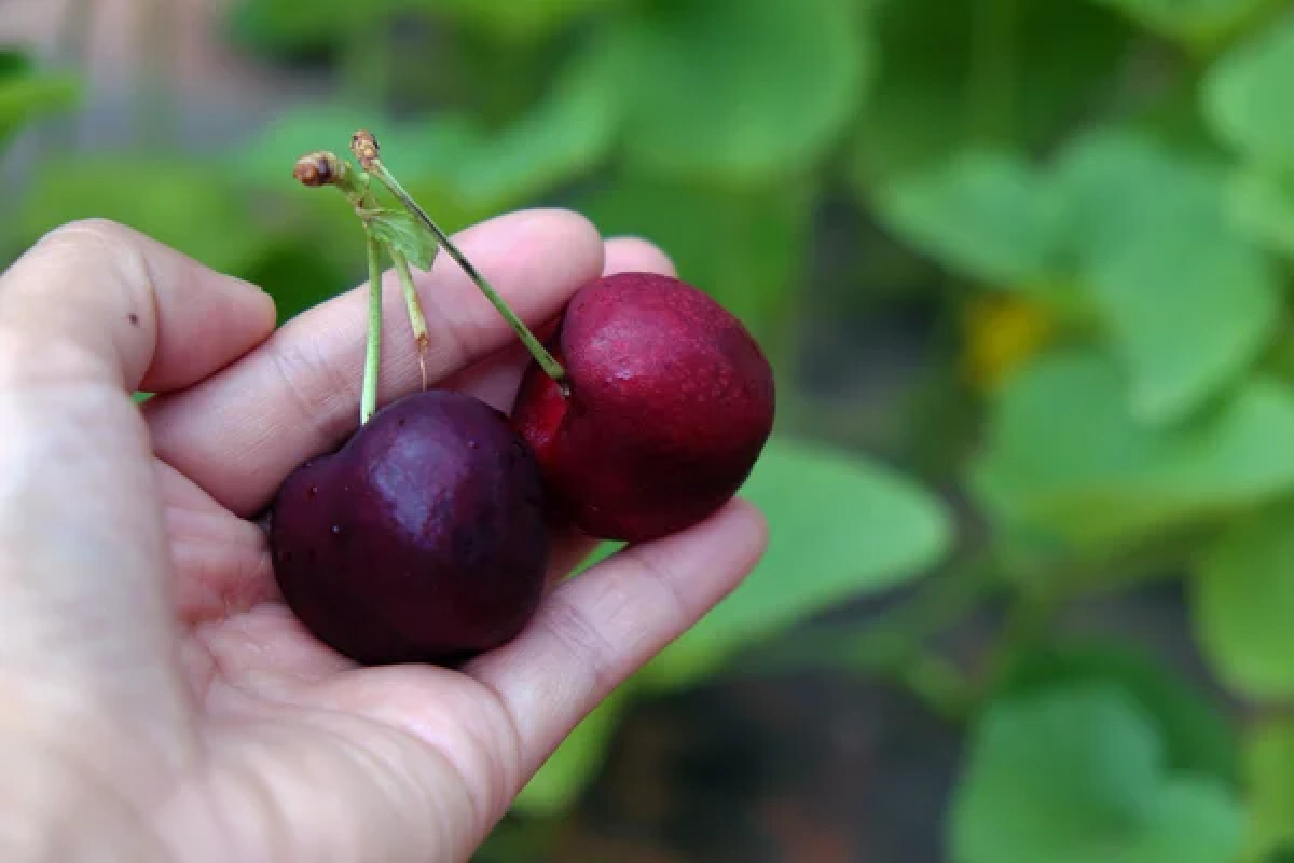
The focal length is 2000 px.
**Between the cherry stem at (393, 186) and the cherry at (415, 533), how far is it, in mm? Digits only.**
33

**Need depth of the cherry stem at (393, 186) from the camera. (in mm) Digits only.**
192

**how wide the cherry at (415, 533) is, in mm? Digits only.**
28

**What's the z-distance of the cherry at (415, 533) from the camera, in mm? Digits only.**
193

